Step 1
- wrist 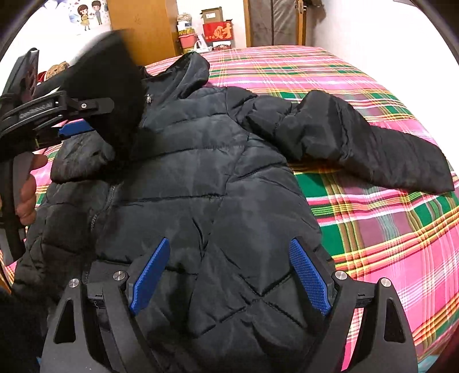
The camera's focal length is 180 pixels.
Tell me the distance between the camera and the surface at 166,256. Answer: 11.1 centimetres
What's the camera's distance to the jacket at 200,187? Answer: 18.5 centimetres
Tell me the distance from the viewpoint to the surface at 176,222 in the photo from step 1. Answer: 16.2 centimetres
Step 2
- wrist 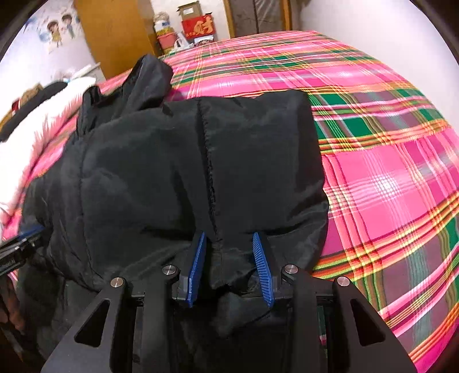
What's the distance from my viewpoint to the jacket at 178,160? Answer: 11.6 centimetres
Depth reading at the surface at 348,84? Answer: 24.5 centimetres
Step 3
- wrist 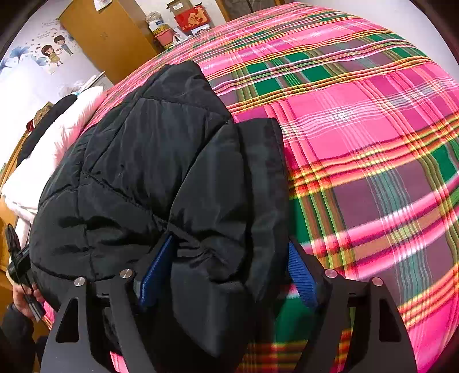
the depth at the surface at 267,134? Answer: 12.2 centimetres
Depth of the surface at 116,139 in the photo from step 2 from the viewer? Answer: 11.5 centimetres
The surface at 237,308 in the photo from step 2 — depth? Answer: 8.6 centimetres
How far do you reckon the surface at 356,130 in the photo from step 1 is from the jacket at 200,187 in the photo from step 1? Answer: 23.5 centimetres
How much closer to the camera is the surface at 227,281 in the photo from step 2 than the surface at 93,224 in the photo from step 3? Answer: 3.5 centimetres
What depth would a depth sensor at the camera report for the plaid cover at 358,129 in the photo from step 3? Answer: 13.4 centimetres
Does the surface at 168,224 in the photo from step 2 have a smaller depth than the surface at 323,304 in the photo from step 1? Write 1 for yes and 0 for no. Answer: 0
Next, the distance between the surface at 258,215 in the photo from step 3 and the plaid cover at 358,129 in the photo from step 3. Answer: 13.9 centimetres
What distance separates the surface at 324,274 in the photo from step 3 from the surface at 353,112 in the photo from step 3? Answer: 17.1 centimetres
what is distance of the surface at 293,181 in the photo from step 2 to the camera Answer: 11.5 centimetres
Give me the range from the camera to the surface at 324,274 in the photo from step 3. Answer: 6.8 centimetres
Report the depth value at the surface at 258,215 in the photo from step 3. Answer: 10.8 centimetres
